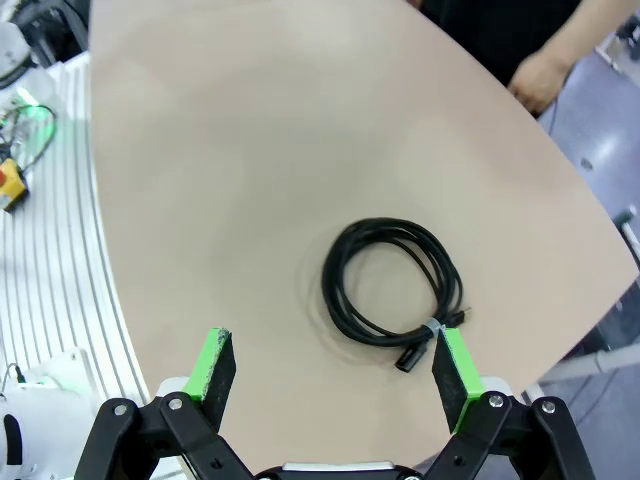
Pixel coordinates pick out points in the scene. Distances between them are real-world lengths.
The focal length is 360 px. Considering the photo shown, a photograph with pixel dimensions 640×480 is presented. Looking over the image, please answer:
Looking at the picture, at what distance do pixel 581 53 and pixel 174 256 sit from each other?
27.57 inches

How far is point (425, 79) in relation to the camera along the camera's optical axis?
1.545 feet

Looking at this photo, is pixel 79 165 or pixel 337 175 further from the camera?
pixel 79 165

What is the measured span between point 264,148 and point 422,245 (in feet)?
0.705

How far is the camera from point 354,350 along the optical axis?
0.327m

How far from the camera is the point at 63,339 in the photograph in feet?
1.508

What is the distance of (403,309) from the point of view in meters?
0.342

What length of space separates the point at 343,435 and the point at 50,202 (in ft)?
2.173

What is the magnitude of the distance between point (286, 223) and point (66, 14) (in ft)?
6.293

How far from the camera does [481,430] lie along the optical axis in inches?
3.11

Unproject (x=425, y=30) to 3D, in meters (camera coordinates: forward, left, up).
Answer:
(0.527, -0.179, 0.374)

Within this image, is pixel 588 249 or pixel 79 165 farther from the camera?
pixel 79 165

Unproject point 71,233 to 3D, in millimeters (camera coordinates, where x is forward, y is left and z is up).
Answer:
(534, 444, 25)

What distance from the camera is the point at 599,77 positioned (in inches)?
74.54

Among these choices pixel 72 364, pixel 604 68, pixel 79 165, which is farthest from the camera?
pixel 604 68

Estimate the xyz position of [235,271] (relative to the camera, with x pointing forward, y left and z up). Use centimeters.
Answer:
(35.7, 8.7, -2.4)

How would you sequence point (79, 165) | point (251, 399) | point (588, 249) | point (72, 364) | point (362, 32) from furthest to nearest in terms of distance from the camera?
point (79, 165)
point (362, 32)
point (72, 364)
point (588, 249)
point (251, 399)

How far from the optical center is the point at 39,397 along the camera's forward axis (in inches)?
13.36

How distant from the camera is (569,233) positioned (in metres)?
0.376

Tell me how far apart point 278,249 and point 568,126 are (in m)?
2.051

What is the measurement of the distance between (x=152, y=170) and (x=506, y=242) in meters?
0.429

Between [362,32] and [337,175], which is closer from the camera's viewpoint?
[337,175]

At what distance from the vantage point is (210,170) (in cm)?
40.5
